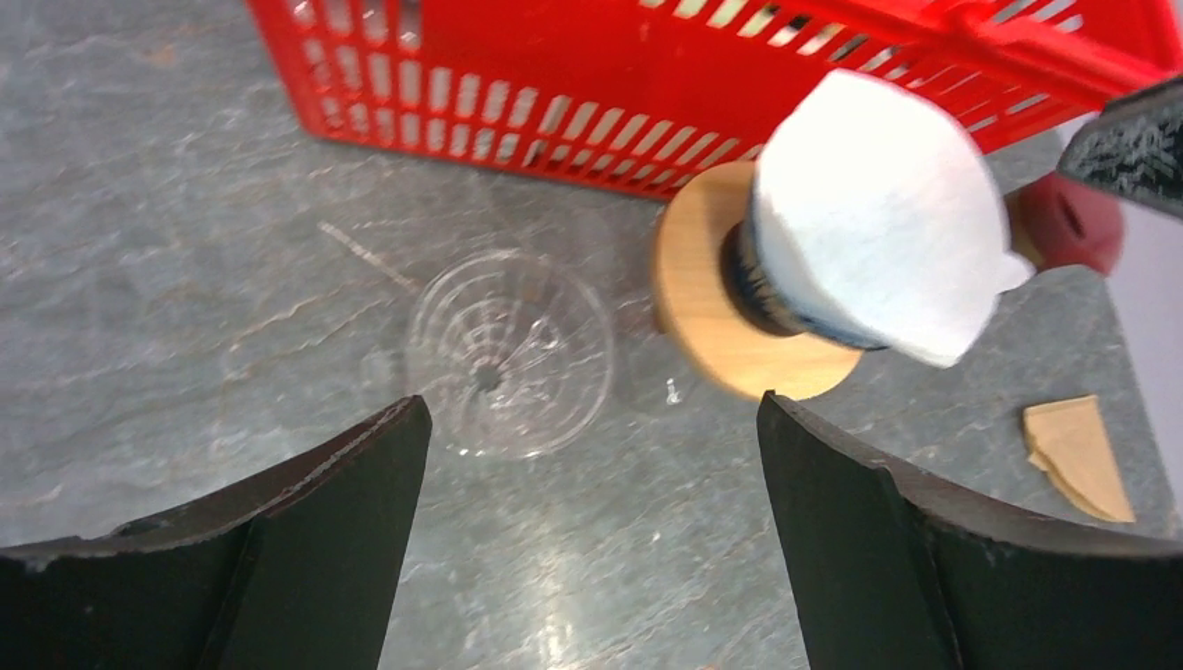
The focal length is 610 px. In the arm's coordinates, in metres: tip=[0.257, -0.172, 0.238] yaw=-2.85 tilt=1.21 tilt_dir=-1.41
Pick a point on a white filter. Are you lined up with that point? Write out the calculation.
White filter: at (889, 261)
Where the gripper would land if it went straight down: (462, 478)
Gap right in the image ≈ 0.111 m
Gap up in the image ≈ 0.062 m
Image right, in the arm's axes = (cos(yaw), sin(yaw)) = (cos(-2.85), sin(-2.85)) = (-0.958, -0.287)
Image up, in the arm's axes = (-sin(yaw), cos(yaw)) = (0.287, -0.958)
Move = gap right · image right + gap up · image up = 0.111 · (-0.958, -0.287) + 0.062 · (0.287, -0.958) = (-0.089, -0.091) m
New position = tip + move = (0.257, -0.172) + (-0.089, -0.091) = (0.168, -0.263) m
Distance to move = √((-0.089)² + (-0.091)²) = 0.127 m
Lined up (within 0.02 m)? 0.127 ≥ 0.02, so no
